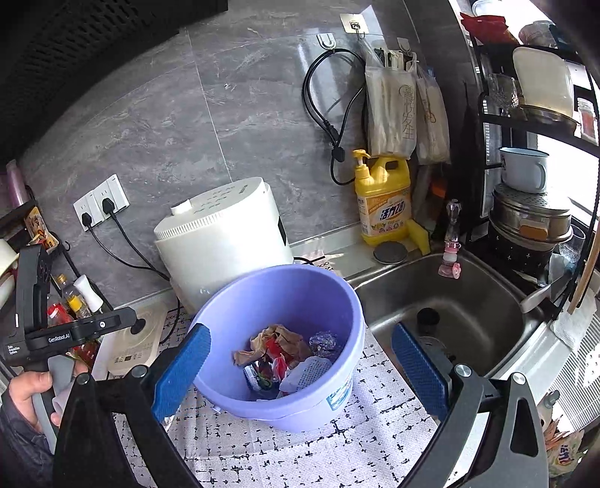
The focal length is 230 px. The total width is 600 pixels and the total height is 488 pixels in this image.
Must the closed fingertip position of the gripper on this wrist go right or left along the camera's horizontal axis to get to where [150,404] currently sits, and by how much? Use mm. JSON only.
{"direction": "left", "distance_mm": 52}

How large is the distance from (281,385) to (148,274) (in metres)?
0.505

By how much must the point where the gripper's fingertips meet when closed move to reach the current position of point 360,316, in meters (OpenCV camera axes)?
(0.055, 0.018, 0.075)

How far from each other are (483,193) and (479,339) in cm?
36.3

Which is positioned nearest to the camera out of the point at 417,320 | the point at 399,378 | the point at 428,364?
the point at 428,364

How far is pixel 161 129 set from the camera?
1.243 ft

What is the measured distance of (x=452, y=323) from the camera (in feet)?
1.548

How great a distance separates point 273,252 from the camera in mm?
347

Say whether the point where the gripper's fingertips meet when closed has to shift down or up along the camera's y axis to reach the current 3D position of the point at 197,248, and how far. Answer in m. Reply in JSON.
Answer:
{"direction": "up", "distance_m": 0.048}

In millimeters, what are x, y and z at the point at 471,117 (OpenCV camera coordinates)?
(412, -336, 359)

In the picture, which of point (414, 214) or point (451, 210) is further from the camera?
point (414, 214)

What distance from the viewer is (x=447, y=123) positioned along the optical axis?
1.331ft

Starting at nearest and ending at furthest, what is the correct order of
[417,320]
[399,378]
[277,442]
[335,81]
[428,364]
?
[428,364]
[277,442]
[399,378]
[335,81]
[417,320]

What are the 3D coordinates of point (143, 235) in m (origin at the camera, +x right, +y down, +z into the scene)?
(-0.389, -0.055, 0.478)

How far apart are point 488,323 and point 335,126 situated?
585 mm

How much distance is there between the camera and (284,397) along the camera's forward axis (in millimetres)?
153

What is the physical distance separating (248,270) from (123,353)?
0.428m

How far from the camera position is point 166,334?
481mm

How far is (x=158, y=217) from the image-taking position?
472 mm

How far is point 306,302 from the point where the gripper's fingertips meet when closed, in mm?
184

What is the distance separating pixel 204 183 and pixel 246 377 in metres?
0.404

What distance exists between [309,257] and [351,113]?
377 millimetres

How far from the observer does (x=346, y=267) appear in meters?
0.540

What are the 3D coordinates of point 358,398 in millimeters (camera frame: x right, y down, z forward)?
(82, 199, 274)

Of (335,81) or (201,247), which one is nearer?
(201,247)

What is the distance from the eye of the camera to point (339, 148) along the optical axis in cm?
46.3

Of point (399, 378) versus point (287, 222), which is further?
point (287, 222)
